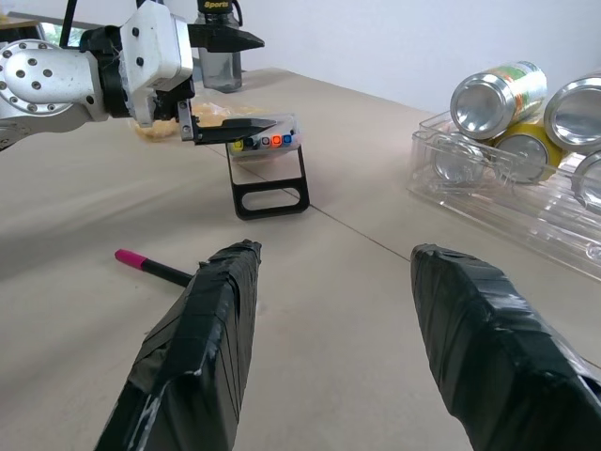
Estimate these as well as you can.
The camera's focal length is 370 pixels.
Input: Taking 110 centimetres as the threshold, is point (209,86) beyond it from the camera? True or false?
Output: false
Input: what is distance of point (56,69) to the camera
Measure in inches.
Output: Around 10.1 inches.
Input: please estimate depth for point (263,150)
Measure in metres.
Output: Its depth is about 0.378 metres.
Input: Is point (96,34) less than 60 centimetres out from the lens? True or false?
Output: true
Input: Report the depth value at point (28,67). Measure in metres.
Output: Looks like 0.250 metres.
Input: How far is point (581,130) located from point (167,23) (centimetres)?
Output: ~32.3 centimetres
